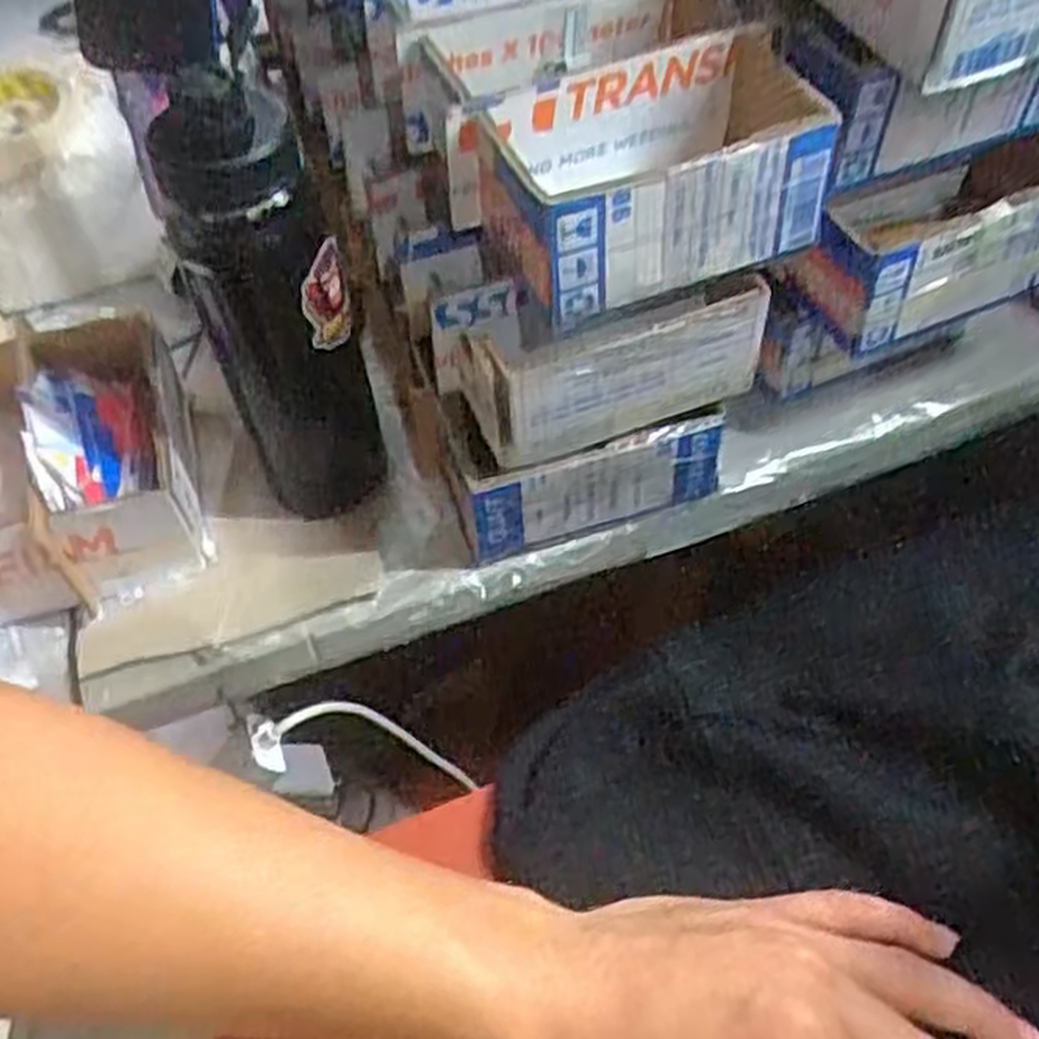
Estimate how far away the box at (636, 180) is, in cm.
50.0
